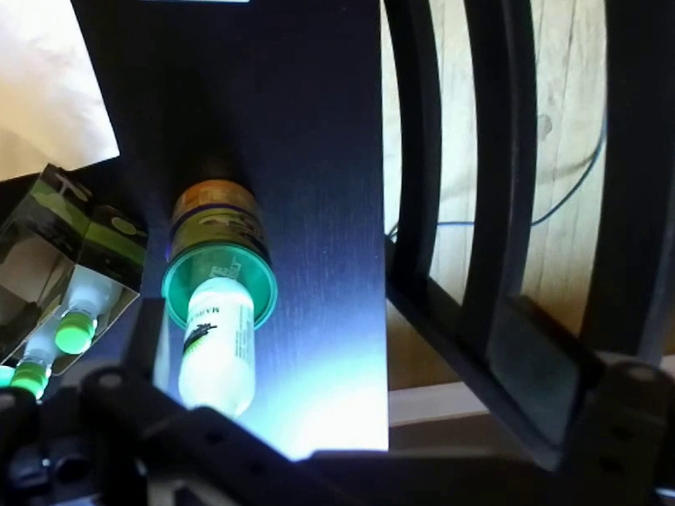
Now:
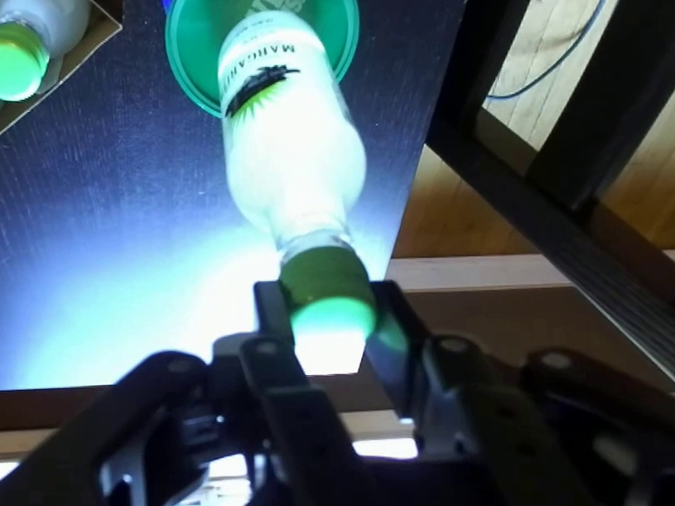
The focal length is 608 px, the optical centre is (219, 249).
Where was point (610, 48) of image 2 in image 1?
[478, 248]
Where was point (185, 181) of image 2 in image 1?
hidden
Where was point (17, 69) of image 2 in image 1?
[77, 338]
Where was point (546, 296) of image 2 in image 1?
hidden
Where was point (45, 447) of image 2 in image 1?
on the gripper
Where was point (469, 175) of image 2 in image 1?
[422, 332]
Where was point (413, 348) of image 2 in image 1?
on the gripper
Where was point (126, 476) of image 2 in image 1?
on the gripper
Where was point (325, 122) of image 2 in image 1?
[230, 360]
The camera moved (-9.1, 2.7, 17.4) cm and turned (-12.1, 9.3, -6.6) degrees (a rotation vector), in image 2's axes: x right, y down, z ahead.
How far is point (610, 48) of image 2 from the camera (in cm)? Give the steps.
In image 1: (478, 248)
Lens distortion: small
Without the rotation = (478, 248) rotated by (12.1, -9.3, 6.6) degrees = (377, 145)
Parallax in x = 377 - 610 = -233 px
Pixels from centre = 377 - 219 = 158 px
Depth = (focal length × move right - pixels from centre × move ahead) / parallax = (608 × (-9.1) - 158 × 17.4) / (-233) = (-5532.8 - 2749.2) / (-233) = -8282 / (-233) = 35.5 cm
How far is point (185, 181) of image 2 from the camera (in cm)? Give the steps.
In image 1: hidden, so can't triangulate
Depth ≈ 47.7 cm
